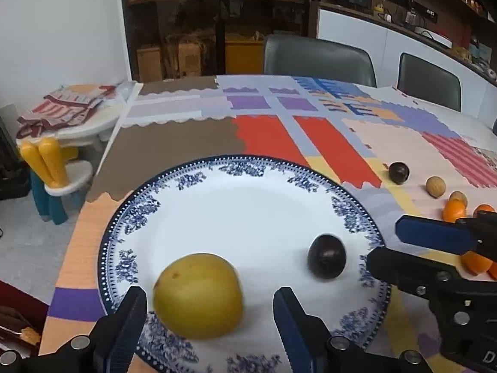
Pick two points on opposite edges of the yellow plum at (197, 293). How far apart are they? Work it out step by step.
Real span ≈ 4.5 cm
Edges: (195, 253), (200, 340)
Span in the image = sqrt((200 - 195)^2 + (340 - 253)^2) = 87 px
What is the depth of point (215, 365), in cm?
12.7
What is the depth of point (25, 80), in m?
1.156
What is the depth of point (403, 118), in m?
0.411
